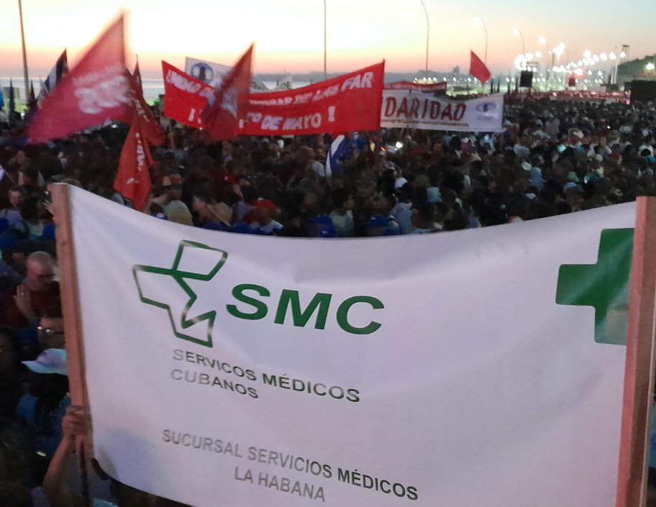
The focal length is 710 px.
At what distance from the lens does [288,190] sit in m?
9.01

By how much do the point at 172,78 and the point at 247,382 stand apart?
24.4 ft

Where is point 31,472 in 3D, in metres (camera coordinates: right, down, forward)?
(-1.31, 0.97, 3.10)

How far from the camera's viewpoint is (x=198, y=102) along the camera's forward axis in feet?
29.8

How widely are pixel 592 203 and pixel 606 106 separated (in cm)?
4485

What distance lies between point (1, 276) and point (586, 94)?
3108 inches

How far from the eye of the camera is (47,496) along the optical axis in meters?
2.77

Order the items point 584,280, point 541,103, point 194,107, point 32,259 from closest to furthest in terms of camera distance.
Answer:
point 584,280, point 32,259, point 194,107, point 541,103

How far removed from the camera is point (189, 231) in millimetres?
2454

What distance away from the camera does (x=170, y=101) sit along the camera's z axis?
916cm

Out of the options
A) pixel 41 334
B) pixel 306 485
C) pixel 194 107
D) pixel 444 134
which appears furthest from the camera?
pixel 444 134

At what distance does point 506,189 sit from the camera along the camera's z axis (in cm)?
964

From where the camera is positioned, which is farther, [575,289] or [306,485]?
[306,485]

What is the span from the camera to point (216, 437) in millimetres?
2380

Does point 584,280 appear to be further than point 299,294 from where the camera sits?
No

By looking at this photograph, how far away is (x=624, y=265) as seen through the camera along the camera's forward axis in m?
1.81

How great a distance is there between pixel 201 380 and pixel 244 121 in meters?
7.67

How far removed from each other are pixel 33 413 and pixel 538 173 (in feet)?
31.7

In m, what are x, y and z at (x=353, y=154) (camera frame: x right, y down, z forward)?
(0.48, -1.87, 13.69)

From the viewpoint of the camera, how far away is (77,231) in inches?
103

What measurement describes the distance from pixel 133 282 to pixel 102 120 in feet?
11.1

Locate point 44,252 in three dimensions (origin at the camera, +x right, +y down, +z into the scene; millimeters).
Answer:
(-2022, -5, 5071)
